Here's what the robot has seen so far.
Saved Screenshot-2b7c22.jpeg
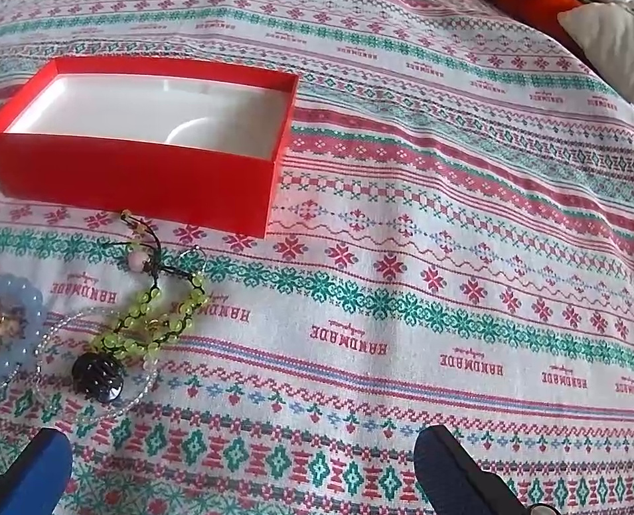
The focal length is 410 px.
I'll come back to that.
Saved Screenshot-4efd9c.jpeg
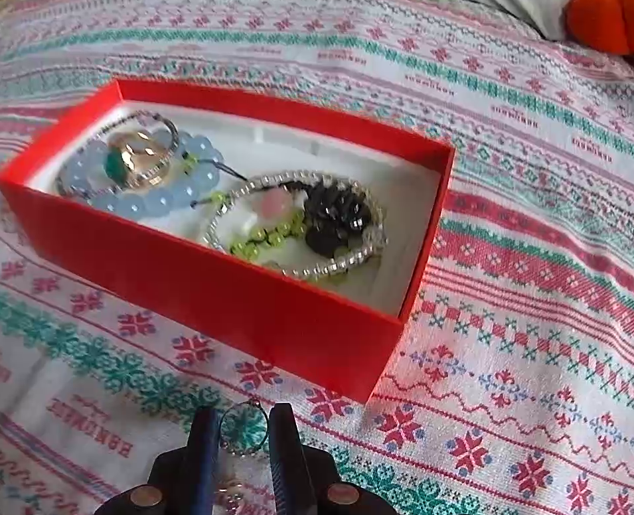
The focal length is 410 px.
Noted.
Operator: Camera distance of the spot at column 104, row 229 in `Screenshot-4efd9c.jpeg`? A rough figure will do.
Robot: 13 cm from the camera.
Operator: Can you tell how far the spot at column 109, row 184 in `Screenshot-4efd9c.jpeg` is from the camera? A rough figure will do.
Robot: It's roughly 15 cm from the lens.
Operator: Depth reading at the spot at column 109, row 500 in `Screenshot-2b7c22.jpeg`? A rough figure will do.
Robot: Roughly 13 cm.
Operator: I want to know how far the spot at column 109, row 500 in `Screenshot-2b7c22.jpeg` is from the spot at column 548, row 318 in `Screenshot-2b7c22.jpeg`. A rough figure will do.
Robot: Looks like 26 cm.
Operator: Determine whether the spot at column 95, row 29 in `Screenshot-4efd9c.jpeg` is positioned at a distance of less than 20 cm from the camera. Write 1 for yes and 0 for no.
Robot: 0
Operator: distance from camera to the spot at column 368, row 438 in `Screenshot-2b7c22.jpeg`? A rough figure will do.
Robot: The depth is 17 cm.
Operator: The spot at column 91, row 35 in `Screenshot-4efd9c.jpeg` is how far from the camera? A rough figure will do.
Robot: Around 36 cm.
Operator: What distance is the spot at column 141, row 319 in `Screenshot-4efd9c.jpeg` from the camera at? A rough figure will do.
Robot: I'd say 16 cm.
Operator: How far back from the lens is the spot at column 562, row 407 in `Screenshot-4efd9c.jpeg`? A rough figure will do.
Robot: Around 14 cm.
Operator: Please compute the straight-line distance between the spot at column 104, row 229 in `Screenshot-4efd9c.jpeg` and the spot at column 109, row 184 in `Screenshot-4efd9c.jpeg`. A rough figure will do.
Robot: It's about 4 cm.
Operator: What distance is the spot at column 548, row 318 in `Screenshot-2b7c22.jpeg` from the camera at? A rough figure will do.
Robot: 24 cm, roughly.
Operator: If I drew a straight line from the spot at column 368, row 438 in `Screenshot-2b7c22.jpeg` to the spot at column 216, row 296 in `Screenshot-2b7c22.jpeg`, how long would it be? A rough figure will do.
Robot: Best guess: 10 cm.
